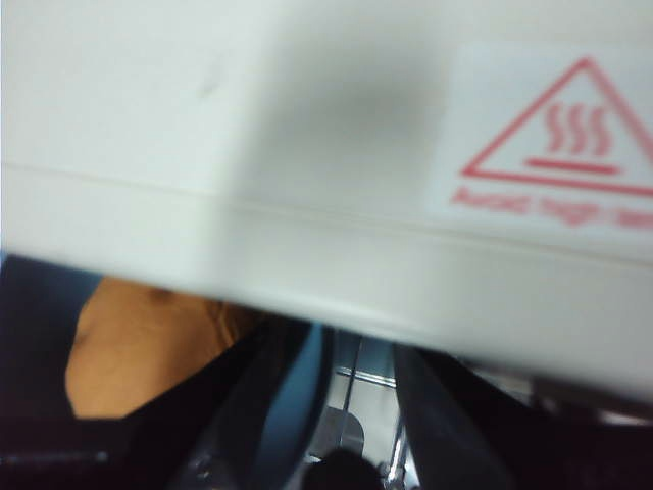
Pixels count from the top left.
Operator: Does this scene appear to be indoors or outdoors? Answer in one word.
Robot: Indoors
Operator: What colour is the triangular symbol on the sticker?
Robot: Red
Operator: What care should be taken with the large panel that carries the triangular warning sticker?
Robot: Treat it as a heat hazard and check that it is cool before touching it.
Operator: Where along the depth axis is point [625, 265], counting from the camera? Answer in centimetres.
Robot: 5.2 centimeters
Operator: depth from camera for point [365, 405]
Answer in centimetres.
Robot: 24.8 centimeters
Operator: Estimate how far from the lens point [157, 132] is. Answer in centimetres.
Robot: 6.6 centimeters
Operator: Range to the red heat-warning label near [556, 138]? Answer in centimetres.
Robot: 5.5 centimeters
